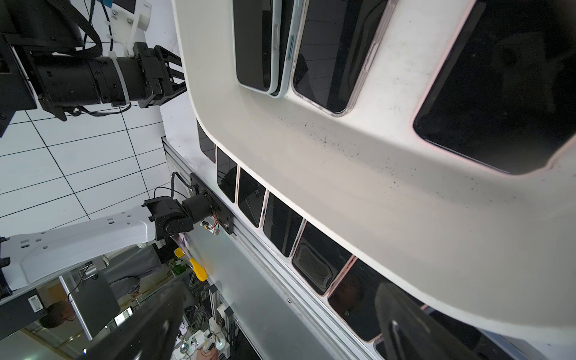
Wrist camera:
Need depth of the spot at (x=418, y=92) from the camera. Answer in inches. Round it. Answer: 6 inches.
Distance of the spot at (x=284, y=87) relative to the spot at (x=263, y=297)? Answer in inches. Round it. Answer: 18 inches.
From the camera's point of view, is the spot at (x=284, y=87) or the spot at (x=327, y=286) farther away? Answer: The spot at (x=327, y=286).
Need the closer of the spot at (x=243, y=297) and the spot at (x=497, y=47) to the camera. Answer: The spot at (x=497, y=47).
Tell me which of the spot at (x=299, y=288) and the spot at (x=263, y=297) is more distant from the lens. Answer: The spot at (x=263, y=297).
